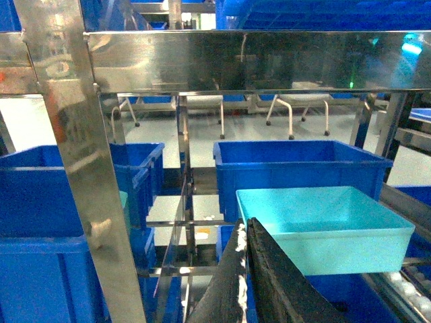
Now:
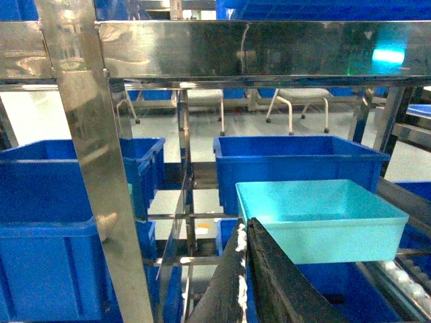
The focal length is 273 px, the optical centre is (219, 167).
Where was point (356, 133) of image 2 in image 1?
[358, 137]
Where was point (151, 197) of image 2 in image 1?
[150, 203]
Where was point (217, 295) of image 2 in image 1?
on the gripper
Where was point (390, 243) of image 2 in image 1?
[396, 254]
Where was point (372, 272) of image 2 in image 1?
[378, 283]
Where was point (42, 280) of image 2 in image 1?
[33, 297]
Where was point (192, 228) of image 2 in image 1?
[192, 233]
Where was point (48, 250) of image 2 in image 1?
[40, 267]
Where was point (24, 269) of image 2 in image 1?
[15, 286]
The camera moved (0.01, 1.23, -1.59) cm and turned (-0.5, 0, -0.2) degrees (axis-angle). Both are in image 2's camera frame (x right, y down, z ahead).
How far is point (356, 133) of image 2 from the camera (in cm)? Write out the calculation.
Match in image 1: (358, 137)
Lens distortion: small
Corrected for the turn = (358, 137) rotated by (0.5, 0, 0.2) degrees = (358, 135)
Disparity in x = 358 − 356 = 2 px, too small to triangulate
Estimated depth ≈ 106.1 cm
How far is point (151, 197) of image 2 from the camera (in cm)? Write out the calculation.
Match in image 1: (150, 203)
Lens distortion: small
Corrected for the turn = (150, 203) rotated by (0.5, 0, 0.2) degrees = (150, 200)
Disparity in y = 200 − 197 = 3 px, too small to triangulate
Estimated depth ≈ 84.0 cm
